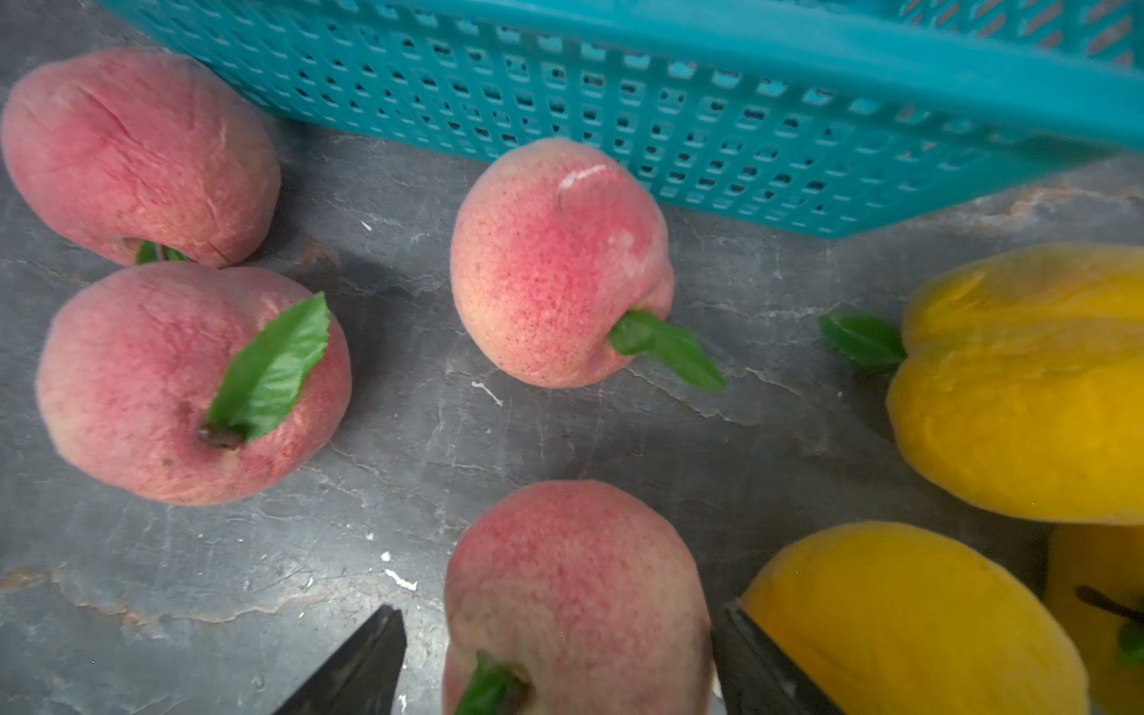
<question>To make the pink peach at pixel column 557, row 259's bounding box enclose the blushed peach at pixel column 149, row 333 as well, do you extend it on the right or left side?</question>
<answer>Left.</answer>
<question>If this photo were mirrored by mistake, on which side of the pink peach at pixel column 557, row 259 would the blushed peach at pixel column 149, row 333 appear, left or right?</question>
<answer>Right.</answer>
